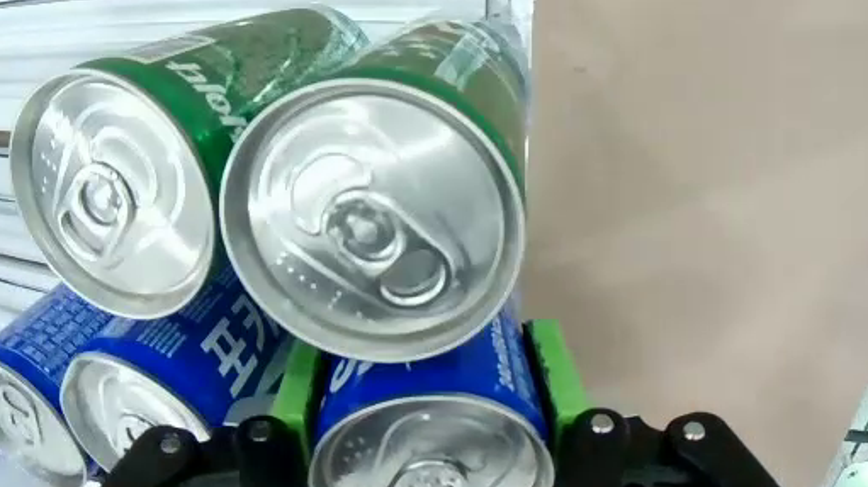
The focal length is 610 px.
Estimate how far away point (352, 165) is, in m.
0.099
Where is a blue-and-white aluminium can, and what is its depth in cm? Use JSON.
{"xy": [12, 377], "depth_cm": 12.5}
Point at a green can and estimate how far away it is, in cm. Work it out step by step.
Position in the image: (371, 202)
Edge pixels: (223, 185), (522, 194)
Apparent size = sqrt((522 - 223)^2 + (194 - 185)^2) = 299 px
Actual size: about 5.0 cm
Distance = focal length * actual size / apparent size = 610 * 5.0 / 299 = 10.2 cm
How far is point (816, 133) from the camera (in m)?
0.221
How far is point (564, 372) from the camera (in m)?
0.125
